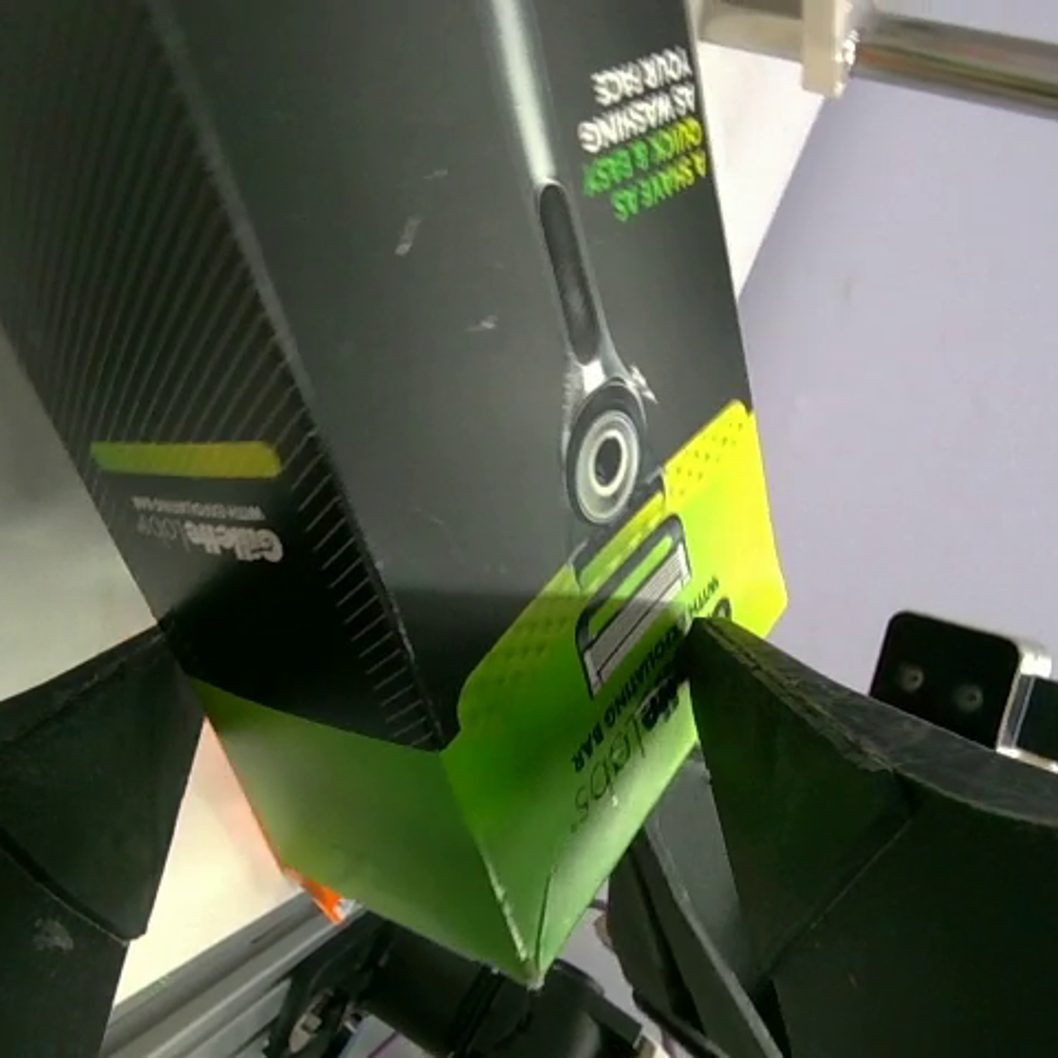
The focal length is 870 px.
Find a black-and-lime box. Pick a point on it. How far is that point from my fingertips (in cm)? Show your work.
Where the fingertips would meet: at (446, 635), depth ≈ 14.9 cm
Black-and-lime box: at (358, 285), depth ≈ 8.6 cm
Forward = object depth − fingertip depth = 8.6 − 14.9 = -6.3 cm
Right of the fingertips ≈ -0.6 cm
Down from the fingertips ≈ -4.2 cm
Distance = √(forward² + right² + down²) = √((-6.3)² + (-0.6)² + (-4.2)²) = 7.6 cm
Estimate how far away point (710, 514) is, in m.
0.146
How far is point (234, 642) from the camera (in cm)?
11.4
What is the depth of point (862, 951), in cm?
8.5
